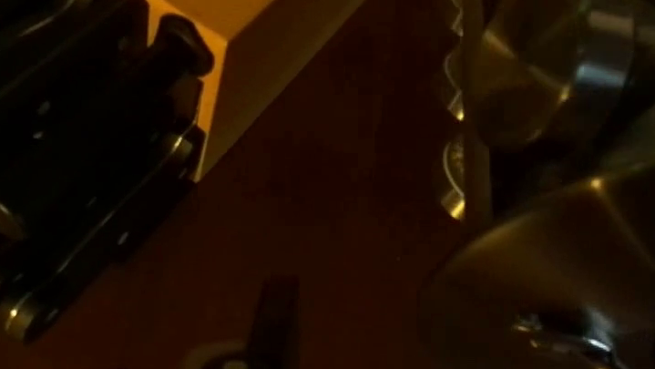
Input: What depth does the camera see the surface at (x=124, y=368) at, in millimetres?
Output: 319 mm.
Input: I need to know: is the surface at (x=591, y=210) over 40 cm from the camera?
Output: No.
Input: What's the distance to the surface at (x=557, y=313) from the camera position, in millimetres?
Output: 184 mm.
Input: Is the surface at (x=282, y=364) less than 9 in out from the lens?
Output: Yes.
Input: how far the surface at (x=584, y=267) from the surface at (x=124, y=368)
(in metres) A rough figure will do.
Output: 0.23 m.
